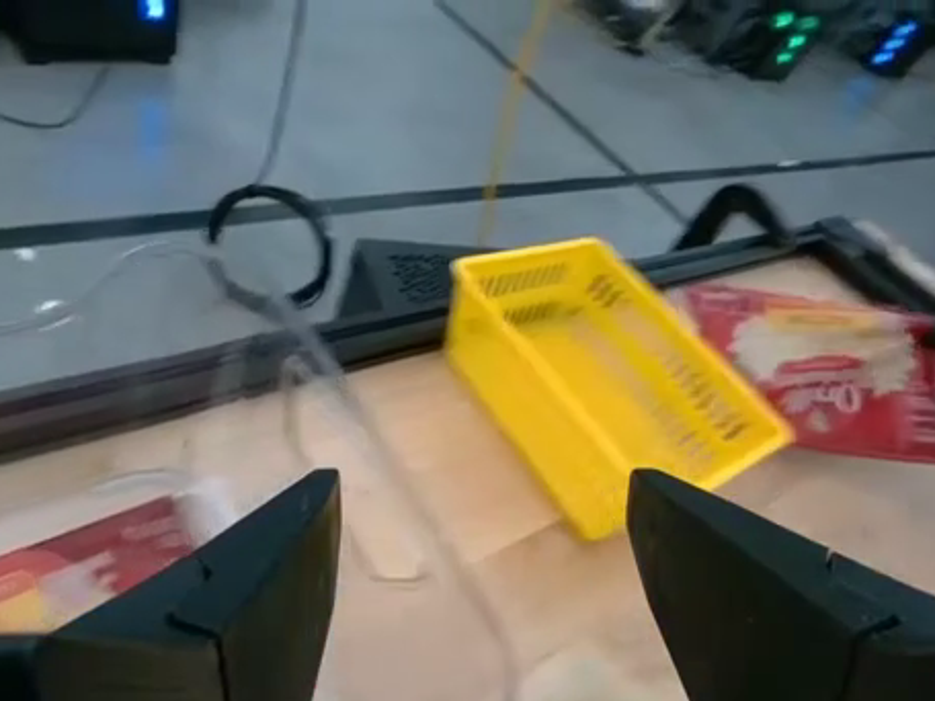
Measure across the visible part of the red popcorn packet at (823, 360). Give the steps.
Real size ≈ 9.2 cm
Endpoints: (812, 447), (832, 301)
Size in pixels = sqrt((832 - 812)^2 + (447 - 301)^2) = 147 px
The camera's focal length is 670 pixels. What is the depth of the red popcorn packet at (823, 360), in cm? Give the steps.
Depth = focal length * real size / size in pixels = 670 * 9.2 / 147 = 41.9 cm
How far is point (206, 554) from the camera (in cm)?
7.6
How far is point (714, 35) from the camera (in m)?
3.819
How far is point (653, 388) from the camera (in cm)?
36.8
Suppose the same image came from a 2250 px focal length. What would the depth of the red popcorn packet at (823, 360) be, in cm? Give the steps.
Depth = focal length * real size / size in pixels = 2250 * 9.2 / 147 = 140.8 cm
